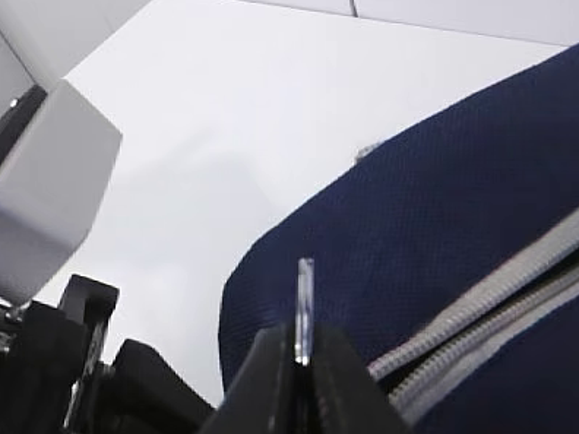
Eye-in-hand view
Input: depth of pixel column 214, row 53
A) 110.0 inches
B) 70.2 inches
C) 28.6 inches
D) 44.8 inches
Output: C
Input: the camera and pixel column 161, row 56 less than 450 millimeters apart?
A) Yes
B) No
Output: B
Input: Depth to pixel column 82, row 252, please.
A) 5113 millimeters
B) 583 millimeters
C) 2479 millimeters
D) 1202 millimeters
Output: B
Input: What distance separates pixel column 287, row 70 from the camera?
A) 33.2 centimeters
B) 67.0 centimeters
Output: B
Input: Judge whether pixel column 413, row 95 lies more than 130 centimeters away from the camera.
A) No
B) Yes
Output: A
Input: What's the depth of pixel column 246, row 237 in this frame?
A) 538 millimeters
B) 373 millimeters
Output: A
